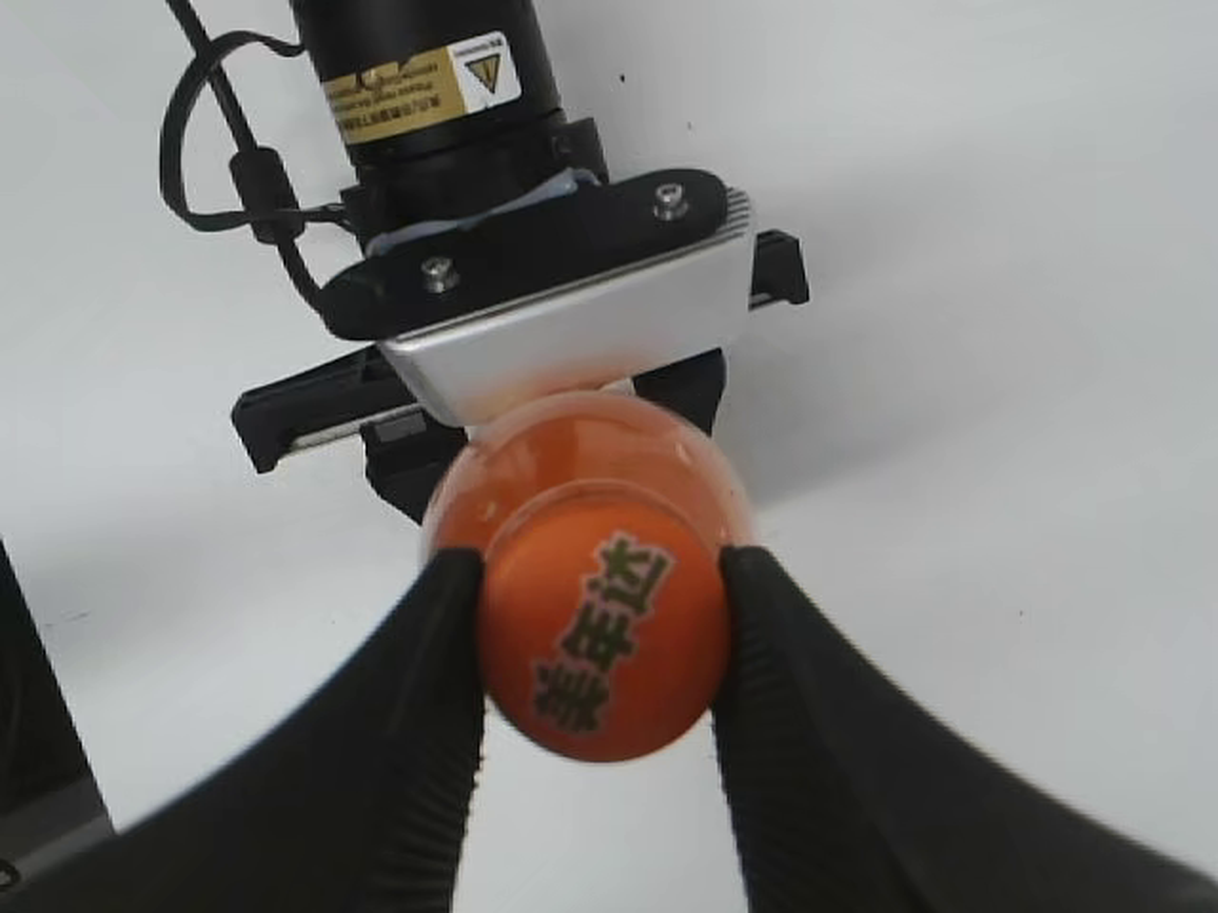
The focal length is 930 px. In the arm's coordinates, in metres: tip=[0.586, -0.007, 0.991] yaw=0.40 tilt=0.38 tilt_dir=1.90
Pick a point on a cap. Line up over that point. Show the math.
Cap: pixel (606, 647)
Spot straight below the gripper: (604, 618)
Offset right in the picture ≈ -0.001 m
Offset up in the picture ≈ 0.001 m
Picture right, in the arm's axes = (cos(yaw), sin(yaw)) = (cos(0.40), sin(0.40)) = (0.921, 0.389)
Picture up, in the arm's axes = (-sin(yaw), cos(yaw)) = (-0.389, 0.921)
Move = offset right · picture right + offset up · picture up = -0.001 · (0.921, 0.389) + 0.001 · (-0.389, 0.921) = (-0.001, 0.001) m
Goal = tip + move = (0.586, -0.007) + (-0.001, 0.001) = (0.585, -0.006) m
Distance to move = √((-0.001)² + 0.001²) = 0.001 m
Lined up before moving (within 0.02 m)? 0.001 < 0.02, so yes
